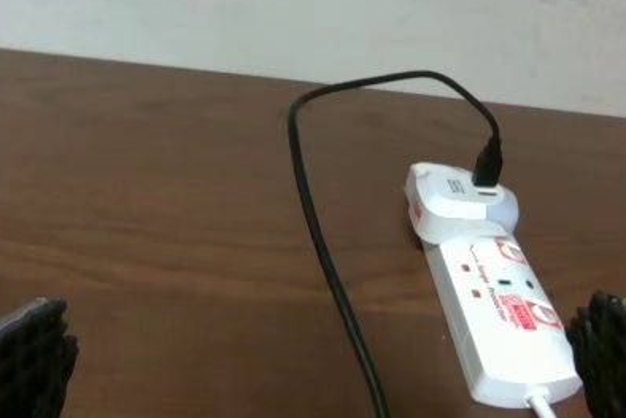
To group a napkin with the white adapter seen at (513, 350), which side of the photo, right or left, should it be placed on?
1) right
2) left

1)

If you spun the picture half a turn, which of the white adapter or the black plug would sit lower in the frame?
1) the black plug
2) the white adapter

1)

